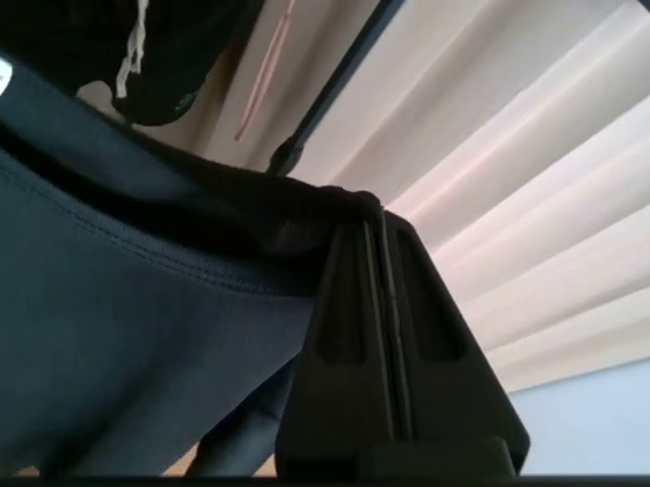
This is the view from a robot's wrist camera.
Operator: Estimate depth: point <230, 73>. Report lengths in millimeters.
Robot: That's 782mm.
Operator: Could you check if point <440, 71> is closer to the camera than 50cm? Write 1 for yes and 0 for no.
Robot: 0
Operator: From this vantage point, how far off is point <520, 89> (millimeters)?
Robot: It's 663mm away.
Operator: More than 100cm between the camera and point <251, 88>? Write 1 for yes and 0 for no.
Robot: 0
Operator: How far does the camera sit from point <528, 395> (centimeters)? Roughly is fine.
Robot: Looks like 130cm.
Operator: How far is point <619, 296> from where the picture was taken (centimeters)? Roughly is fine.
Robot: About 94cm from the camera.
